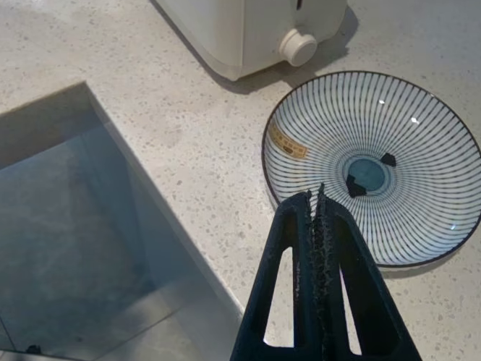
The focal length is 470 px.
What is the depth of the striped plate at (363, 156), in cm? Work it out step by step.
Physical span: about 18.6 cm
Opposite edges: (275, 107), (480, 221)
Span in pixels = sqrt((480 - 275)^2 + (221 - 107)^2) = 235 px
Distance from the camera = focal length * physical span / span in pixels = 470 * 18.6 / 235 = 37.2 cm
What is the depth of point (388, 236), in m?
0.37
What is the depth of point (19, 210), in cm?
125.0
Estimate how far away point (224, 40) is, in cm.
35.9
